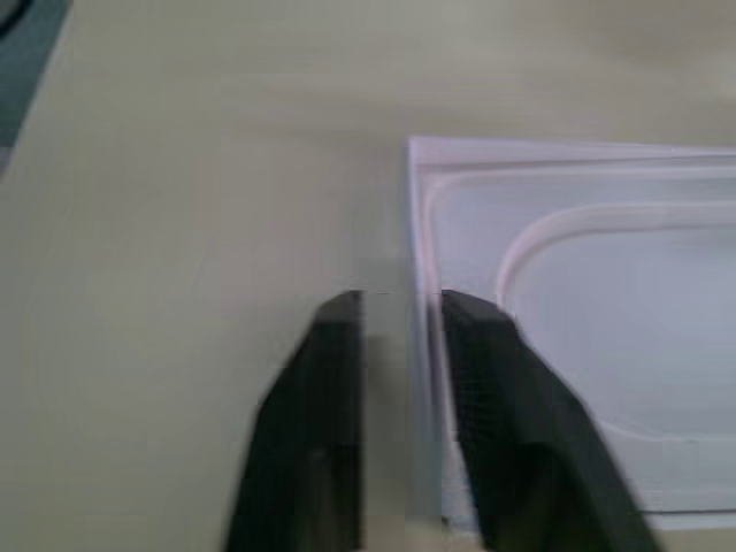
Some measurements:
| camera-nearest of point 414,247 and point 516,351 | Point 516,351 |
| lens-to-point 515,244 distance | 11.7 cm |
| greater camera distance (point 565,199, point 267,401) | Point 565,199 |
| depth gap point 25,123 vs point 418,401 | 5.0 cm |
